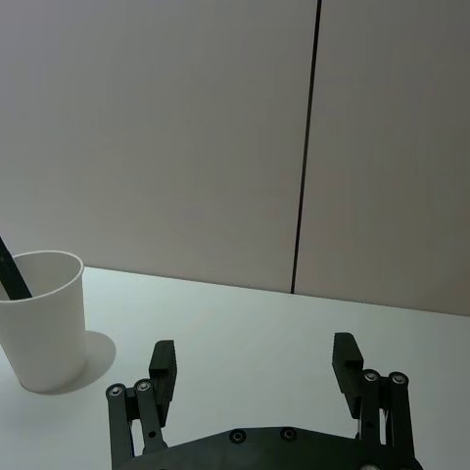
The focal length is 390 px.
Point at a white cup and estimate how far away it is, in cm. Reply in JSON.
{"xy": [39, 330], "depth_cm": 32.5}
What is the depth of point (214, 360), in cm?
41.2
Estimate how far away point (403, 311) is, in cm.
49.5
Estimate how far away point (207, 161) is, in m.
0.473
